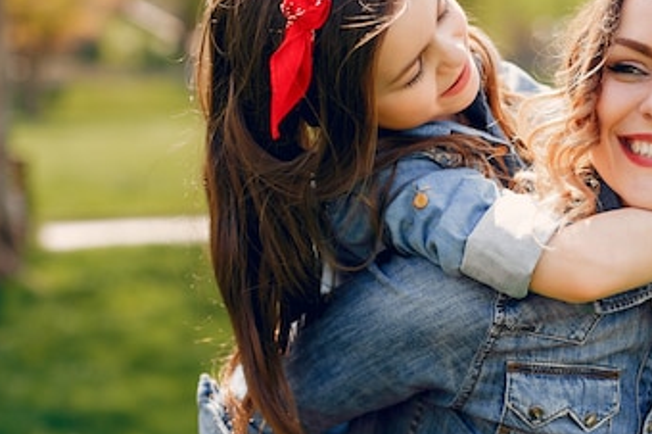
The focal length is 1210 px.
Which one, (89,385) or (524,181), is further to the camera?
(89,385)

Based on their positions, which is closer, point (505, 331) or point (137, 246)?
point (505, 331)

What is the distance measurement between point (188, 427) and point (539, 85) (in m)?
3.84

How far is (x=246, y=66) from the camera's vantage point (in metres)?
2.06

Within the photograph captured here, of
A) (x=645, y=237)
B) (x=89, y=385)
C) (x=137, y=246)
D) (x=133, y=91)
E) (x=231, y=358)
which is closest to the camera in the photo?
(x=645, y=237)

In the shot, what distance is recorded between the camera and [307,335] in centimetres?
203

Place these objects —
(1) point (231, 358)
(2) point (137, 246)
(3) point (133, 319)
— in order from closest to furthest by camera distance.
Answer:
(1) point (231, 358), (3) point (133, 319), (2) point (137, 246)

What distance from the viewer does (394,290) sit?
6.26 feet

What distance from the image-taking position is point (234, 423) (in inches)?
79.2

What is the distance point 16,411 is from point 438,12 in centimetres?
474

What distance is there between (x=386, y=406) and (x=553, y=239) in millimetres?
401

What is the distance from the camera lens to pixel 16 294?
9.08m

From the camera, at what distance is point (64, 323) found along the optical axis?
818 cm

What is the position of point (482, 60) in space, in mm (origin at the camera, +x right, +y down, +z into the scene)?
(301, -301, 2318)

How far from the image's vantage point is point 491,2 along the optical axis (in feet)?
158

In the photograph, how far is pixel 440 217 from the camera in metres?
1.88

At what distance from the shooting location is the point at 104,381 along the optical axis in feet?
22.4

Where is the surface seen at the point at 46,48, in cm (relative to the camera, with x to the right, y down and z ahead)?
(-1018, -614, 4549)

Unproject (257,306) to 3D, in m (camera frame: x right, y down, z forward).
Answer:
(-0.11, 0.15, 2.02)

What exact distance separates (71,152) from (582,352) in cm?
2270

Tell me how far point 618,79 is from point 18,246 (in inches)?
341

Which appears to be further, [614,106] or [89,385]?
[89,385]

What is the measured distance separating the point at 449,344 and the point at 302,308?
30cm
